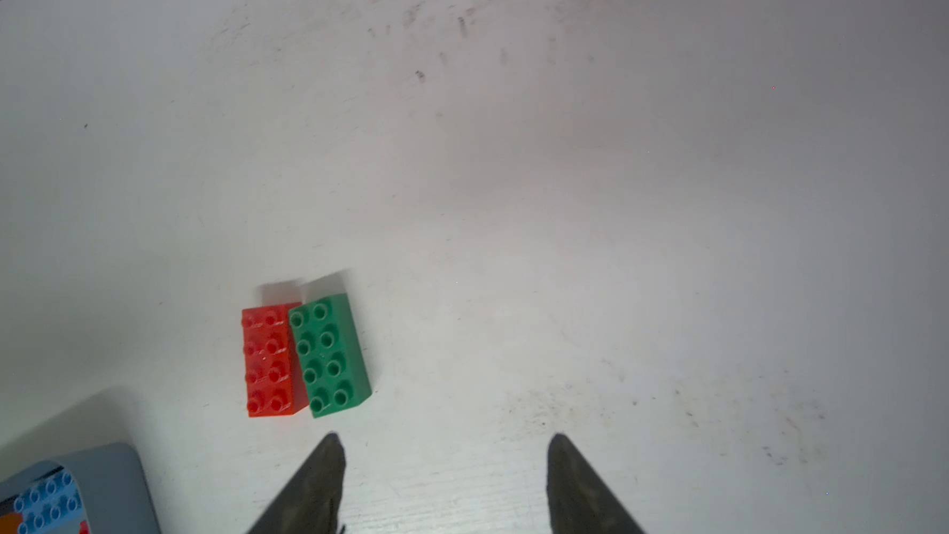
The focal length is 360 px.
1. Hey, quick one: is the red square lego brick at (277, 395) or the blue brick at (49, 504) farther from the gripper's fingertips?
the blue brick
2. Which side of the image should the green brick at (327, 346) move toward to become horizontally centred?
right
3. Which way in the image, up or down, should the robot move the blue brick at (49, 504) to put it at the green brick at (327, 346)?
up
4. After the gripper moves 0.3 m in its pointing direction, are the fingertips short of the point level with the green brick at (327, 346)? (Y/N)
N
